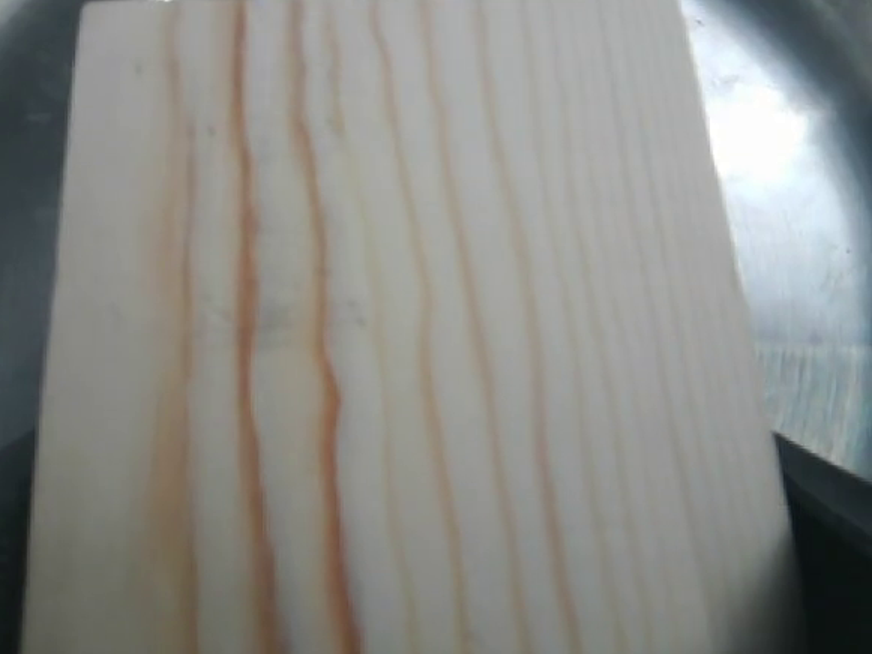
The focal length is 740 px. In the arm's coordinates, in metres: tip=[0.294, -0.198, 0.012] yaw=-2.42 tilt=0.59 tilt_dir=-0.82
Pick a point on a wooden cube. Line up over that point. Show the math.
Wooden cube: at (395, 342)
Going straight down, the gripper lands at: (400, 460)
Offset right in the picture ≈ -0.001 m
Offset up in the picture ≈ 0.014 m
Picture right, in the arm's axes = (cos(yaw), sin(yaw)) = (cos(-2.42), sin(-2.42)) = (-0.751, -0.661)
Picture up, in the arm's axes = (-sin(yaw), cos(yaw)) = (0.661, -0.751)
Move = offset right × picture right + offset up × picture up = -0.001 × (-0.751, -0.661) + 0.014 × (0.661, -0.751) = (0.010, -0.010) m
New position = tip + move = (0.294, -0.198) + (0.010, -0.010) = (0.304, -0.208) m
Length of the move = √(0.010² + (-0.010)²) = 0.014 m
Already lined up (within 0.02 m)? 0.014 < 0.02, so yes
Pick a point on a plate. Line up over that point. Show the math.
Plate: at (799, 236)
Going straight down, the gripper lands at: (400, 460)
Offset right in the picture ≈ 0.085 m
Offset up in the picture ≈ 0.047 m
Picture right, in the arm's axes = (cos(yaw), sin(yaw)) = (cos(-2.42), sin(-2.42)) = (-0.751, -0.661)
Picture up, in the arm's axes = (-sin(yaw), cos(yaw)) = (0.661, -0.751)
Move = offset right × picture right + offset up × picture up = 0.085 × (-0.751, -0.661) + 0.047 × (0.661, -0.751) = (-0.033, -0.091) m
New position = tip + move = (0.294, -0.198) + (-0.033, -0.091) = (0.261, -0.289) m
Length of the move = √((-0.033)² + (-0.091)²) = 0.097 m
Already lined up (within 0.02 m)? 0.097 ≥ 0.02, so no
